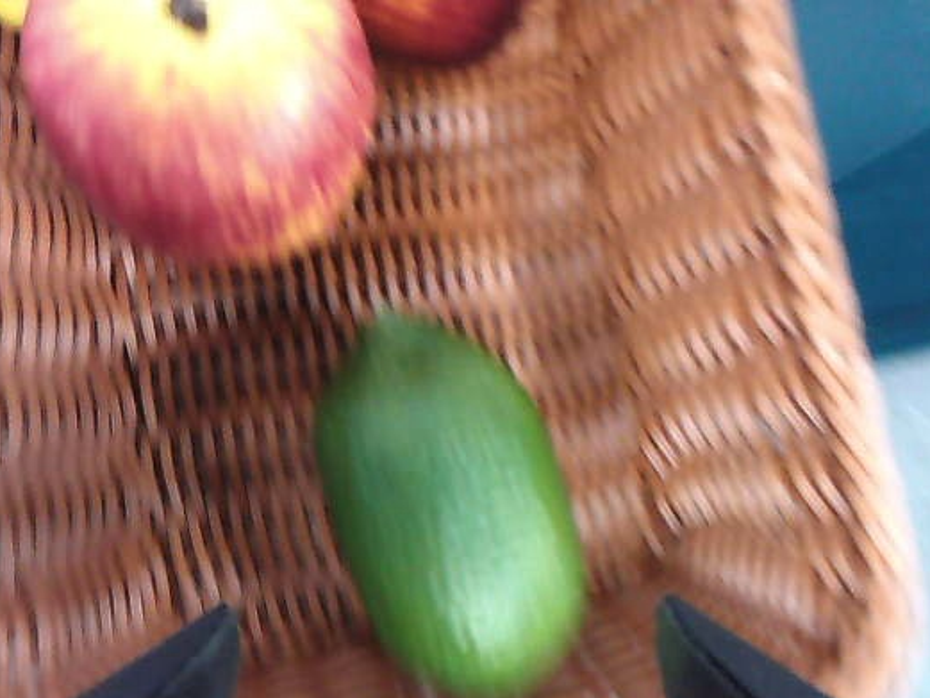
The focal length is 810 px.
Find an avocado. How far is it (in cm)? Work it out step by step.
Pixel: (448, 507)
Edge pixels: (337, 541), (560, 470)
Apparent span = √((560 − 337)² + (541 − 470)²) = 234 px
True span ≈ 5.2 cm
Depth = focal length × true span / apparent span = 810 × 5.2 / 234 = 18.0 cm
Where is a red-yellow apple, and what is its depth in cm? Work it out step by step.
Pixel: (197, 118)
Edge pixels: (43, 132), (372, 132)
Apparent span = 372 − 43 = 329 px
True span ≈ 6.5 cm
Depth = focal length × true span / apparent span = 810 × 6.5 / 329 = 16.0 cm
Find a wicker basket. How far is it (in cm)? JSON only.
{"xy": [707, 359], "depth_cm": 19.6}
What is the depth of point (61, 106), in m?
0.155
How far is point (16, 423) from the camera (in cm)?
17.2
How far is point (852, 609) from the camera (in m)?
0.170
